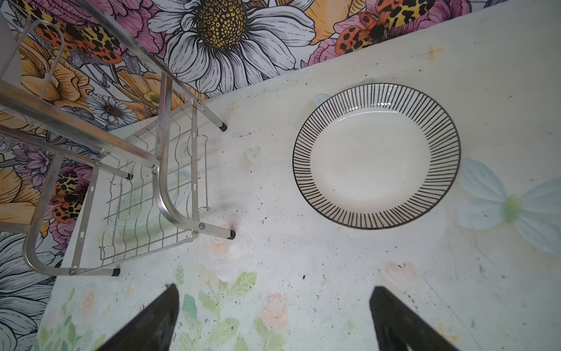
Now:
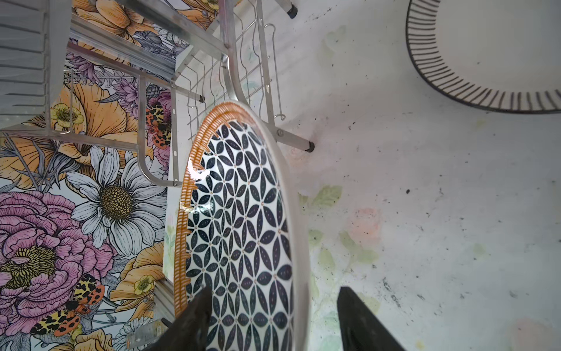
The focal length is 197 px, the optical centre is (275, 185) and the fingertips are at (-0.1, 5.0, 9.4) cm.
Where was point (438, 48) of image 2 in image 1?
[312, 177]
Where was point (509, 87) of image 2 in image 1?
[349, 209]
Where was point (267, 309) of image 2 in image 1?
out of view
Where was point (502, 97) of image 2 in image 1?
[345, 214]
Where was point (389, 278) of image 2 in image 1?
out of view
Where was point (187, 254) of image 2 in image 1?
out of view
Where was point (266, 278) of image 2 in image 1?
out of view
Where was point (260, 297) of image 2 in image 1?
out of view
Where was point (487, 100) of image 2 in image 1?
[337, 216]
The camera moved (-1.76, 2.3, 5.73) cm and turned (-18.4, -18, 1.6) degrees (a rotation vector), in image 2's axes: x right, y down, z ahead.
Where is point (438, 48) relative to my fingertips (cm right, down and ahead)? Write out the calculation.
In image 1: (312, 177)
Lens distortion: small, but non-square pixels can throw off triangulation
Estimated depth ≈ 20.0 cm
Right of the camera ≈ 16.6 cm
Down from the camera ≈ -13.1 cm
Offset = (right, down, depth) − fingertips = (16.6, -13.1, 20.0) − (-0.1, 5.0, 9.4) = (16.7, -18.1, 10.6) cm
Between the fingers? no
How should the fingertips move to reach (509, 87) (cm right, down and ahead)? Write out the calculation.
In image 1: (349, 209)
Lens distortion: small
Corrected for the turn = (349, 209) rotated by (18.4, 18, -1.6) degrees = (435, 139)
Shift in x = 435 − 509 = -74 px
Pixels from centre = 435 − 275 = 160 px
Depth = (focal length × move right − pixels from centre × move ahead) / shift = (197 × (-1.76) − 160 × 5.73) / (-74) = (-346.72 − 916.8) / (-74) = -1263.52 / (-74) = 17.1 cm
Right of the camera ≈ 20.3 cm
Down from the camera ≈ -8.0 cm
Offset = (right, down, depth) − fingertips = (20.3, -8.0, 17.1) − (-0.1, 5.0, 9.4) = (20.4, -13.0, 7.7) cm
Between the fingers? no
